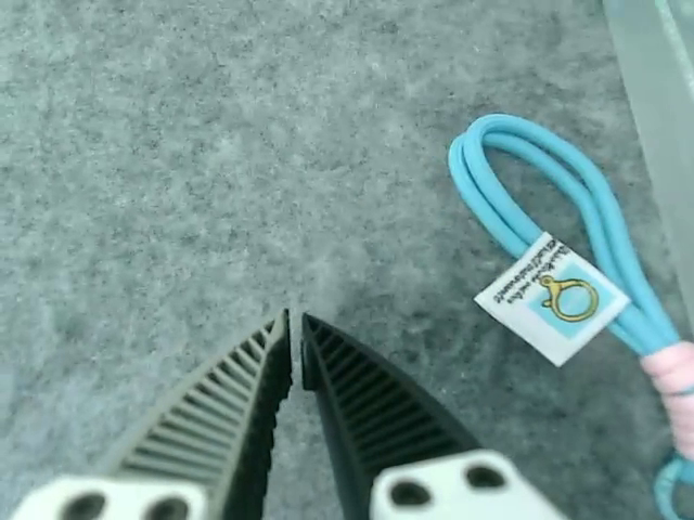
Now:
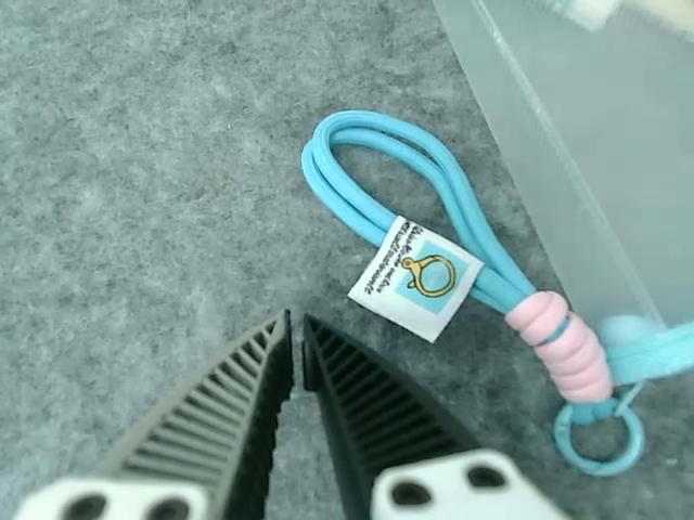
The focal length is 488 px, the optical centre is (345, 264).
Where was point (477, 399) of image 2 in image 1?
[581, 433]
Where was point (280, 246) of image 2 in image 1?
[408, 235]
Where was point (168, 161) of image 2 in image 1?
[310, 127]
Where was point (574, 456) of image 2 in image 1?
[670, 513]
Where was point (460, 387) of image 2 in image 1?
[565, 416]
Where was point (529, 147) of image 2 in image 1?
[683, 191]
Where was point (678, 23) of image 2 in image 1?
out of view
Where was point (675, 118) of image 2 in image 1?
out of view
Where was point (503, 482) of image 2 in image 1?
on the gripper
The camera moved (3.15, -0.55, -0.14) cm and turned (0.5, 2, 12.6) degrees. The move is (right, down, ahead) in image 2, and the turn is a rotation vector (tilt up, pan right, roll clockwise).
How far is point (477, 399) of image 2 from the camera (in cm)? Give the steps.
Same point in image 1: (581, 433)
Lens distortion: small
Without the rotation = (581, 433) rotated by (-0.5, -2, -12.6) degrees = (592, 382)
Parallax in x = 592 - 477 = 115 px
Pixels from centre = 592 - 345 = 247 px
Depth = (focal length * move right - pixels from centre * move ahead) / parallax = (488 * 3.15 - 247 * (-0.14)) / 115 = (1537.2 - (-34.58)) / 115 = 1571.78 / 115 = 13.7 cm
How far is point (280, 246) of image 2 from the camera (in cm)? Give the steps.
Same point in image 1: (408, 235)
Lens distortion: small
Without the rotation = (408, 235) rotated by (-0.5, -2, -12.6) degrees = (384, 228)
Parallax in x = 384 - 280 = 104 px
Pixels from centre = 384 - 345 = 39 px
Depth = (focal length * move right - pixels from centre * move ahead) / parallax = (488 * 3.15 - 39 * (-0.14)) / 104 = (1537.2 - (-5.46)) / 104 = 1542.66 / 104 = 14.8 cm
